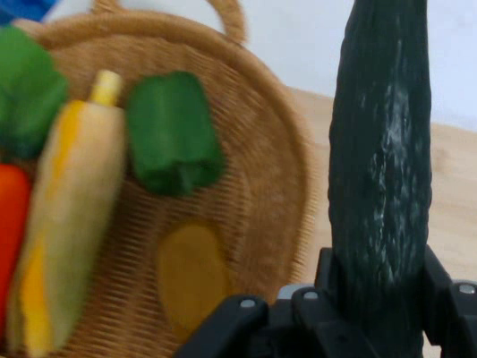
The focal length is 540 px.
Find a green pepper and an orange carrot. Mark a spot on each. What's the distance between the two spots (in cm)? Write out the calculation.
Green pepper: pixel (175, 151), depth ≈ 37.5 cm
Orange carrot: pixel (14, 183), depth ≈ 38.2 cm
Offset in the image plane ≈ 11.5 cm
Depth offset = 38.2 − 37.5 = 0.7 cm
Distance = √(offset in the image plane² + depth offset²) = √(11.5² + 0.7²) = 11.5 cm
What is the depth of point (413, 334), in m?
0.170
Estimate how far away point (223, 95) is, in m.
0.434
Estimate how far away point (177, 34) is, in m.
0.402
